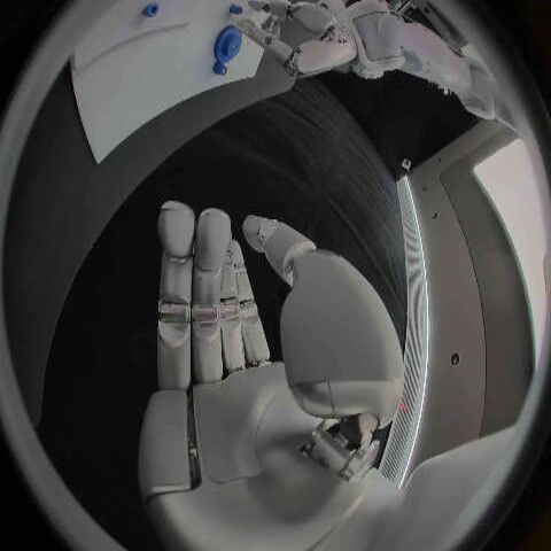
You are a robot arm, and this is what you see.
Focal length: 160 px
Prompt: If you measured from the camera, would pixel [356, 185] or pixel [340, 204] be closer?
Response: Pixel [340, 204].

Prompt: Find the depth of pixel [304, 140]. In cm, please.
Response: 97.4 centimetres.

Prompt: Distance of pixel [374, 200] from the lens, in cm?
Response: 136.2 centimetres.

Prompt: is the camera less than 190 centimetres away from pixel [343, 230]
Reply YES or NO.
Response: YES.

